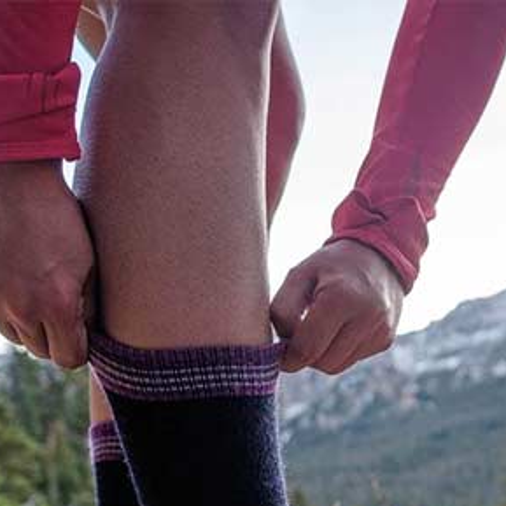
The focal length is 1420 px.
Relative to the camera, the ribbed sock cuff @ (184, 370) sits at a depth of 78 cm.
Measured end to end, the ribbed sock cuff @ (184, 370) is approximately 10 cm.
